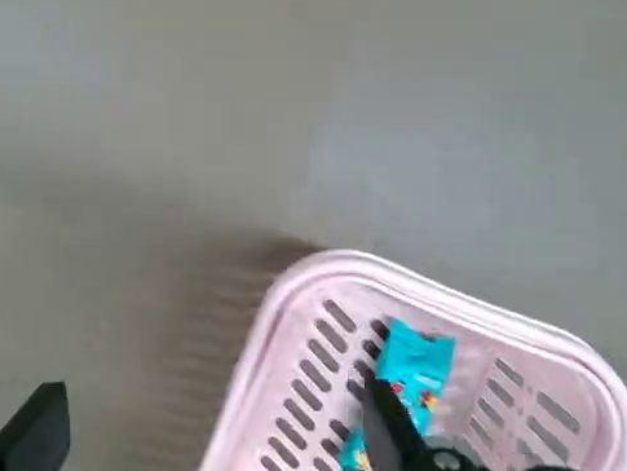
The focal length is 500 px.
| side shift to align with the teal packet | Right by 5.4 in |
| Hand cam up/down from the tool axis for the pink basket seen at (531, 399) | Down |
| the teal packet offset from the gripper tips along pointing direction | 8.5 in |
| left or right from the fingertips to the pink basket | Right |
